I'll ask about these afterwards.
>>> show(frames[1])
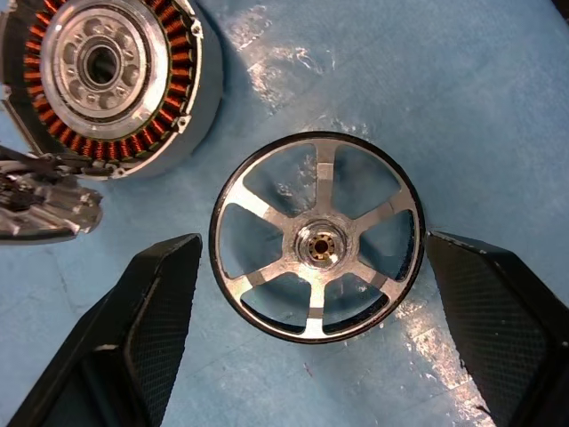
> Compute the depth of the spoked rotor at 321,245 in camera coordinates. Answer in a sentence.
I'd estimate 134mm.
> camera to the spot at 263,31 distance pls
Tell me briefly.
Maybe 148mm.
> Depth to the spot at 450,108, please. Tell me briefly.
Depth: 139mm.
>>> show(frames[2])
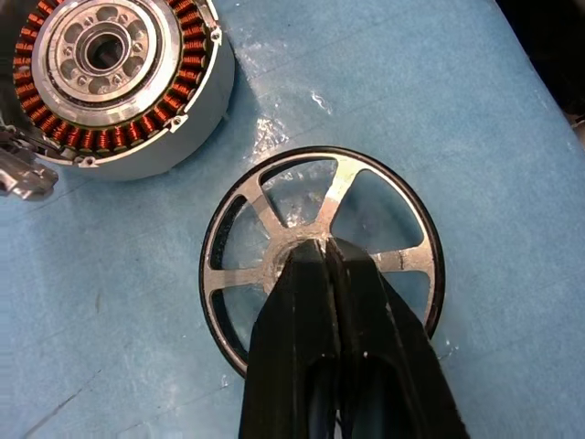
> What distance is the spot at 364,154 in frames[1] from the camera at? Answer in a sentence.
The camera is 144mm from the spot at 364,154 in frames[1].
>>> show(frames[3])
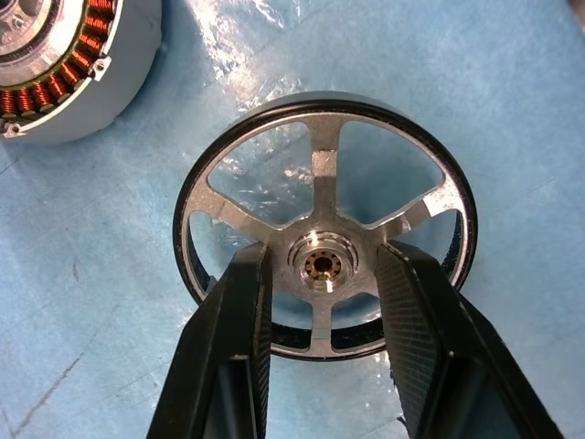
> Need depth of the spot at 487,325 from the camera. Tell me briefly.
Roughly 69mm from the viewpoint.
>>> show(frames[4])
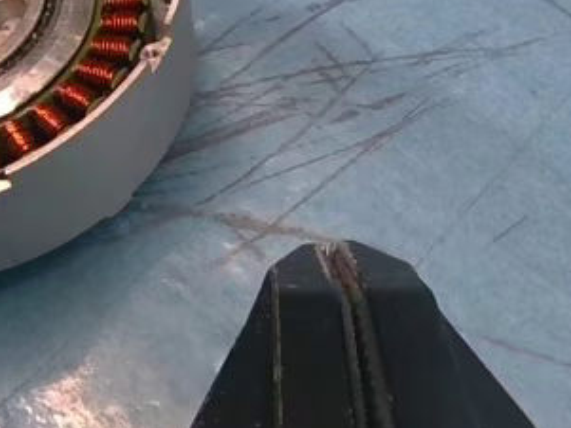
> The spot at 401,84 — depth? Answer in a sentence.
It's roughly 159mm from the lens.
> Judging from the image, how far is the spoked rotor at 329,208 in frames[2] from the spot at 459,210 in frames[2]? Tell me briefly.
Best guess: 53mm.
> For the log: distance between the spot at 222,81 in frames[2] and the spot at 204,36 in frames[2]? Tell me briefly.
Close to 19mm.
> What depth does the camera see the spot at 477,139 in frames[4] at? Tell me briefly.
Roughly 152mm from the viewpoint.
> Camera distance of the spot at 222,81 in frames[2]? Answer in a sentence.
It's about 132mm away.
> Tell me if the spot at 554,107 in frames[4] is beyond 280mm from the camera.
no
